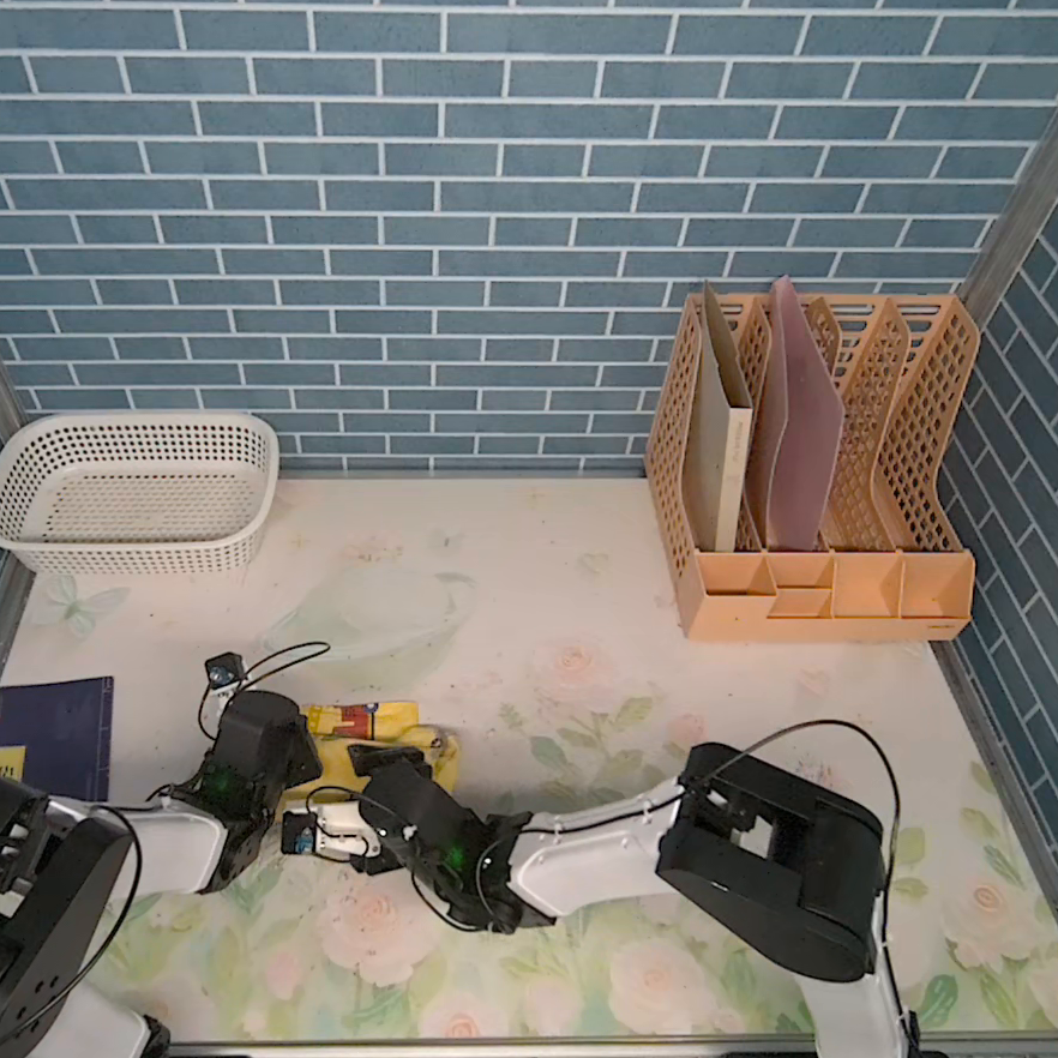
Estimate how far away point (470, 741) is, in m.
0.974
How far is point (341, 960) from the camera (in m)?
0.832
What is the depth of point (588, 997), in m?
0.815
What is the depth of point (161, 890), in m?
0.608
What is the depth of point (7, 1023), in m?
0.436
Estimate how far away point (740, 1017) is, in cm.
80.3
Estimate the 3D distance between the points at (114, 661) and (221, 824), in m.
0.442
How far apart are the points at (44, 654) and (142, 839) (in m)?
0.575
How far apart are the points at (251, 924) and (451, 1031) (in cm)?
21.2
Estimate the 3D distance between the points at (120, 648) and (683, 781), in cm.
72.6
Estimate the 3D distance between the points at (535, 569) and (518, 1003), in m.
0.520
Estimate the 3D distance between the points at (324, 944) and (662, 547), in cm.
64.0
